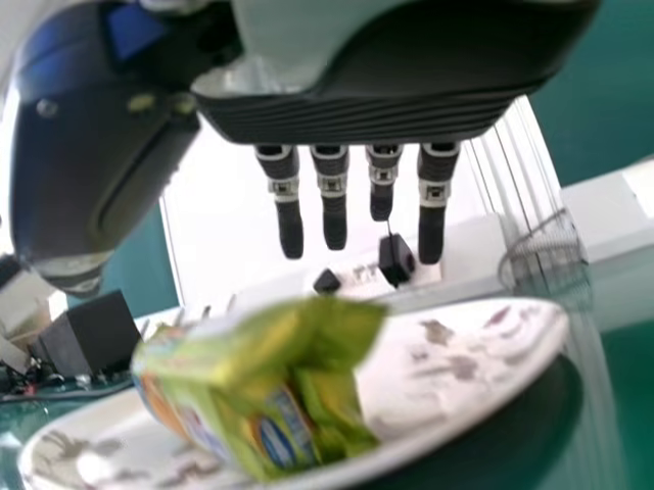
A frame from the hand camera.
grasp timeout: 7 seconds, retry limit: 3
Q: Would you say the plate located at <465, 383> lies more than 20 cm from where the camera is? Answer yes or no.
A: No
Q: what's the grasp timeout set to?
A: the grasp timeout is set to 7 seconds.
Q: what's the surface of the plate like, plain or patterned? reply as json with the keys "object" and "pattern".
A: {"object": "plate", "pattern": "patterned with faded grey and pinkish blotches"}
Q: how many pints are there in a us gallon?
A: 8 pints
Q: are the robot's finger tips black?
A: yes, the finger tips are black.
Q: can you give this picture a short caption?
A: a black robot hand hovers over a crinkly green-yellow packet on a plate.
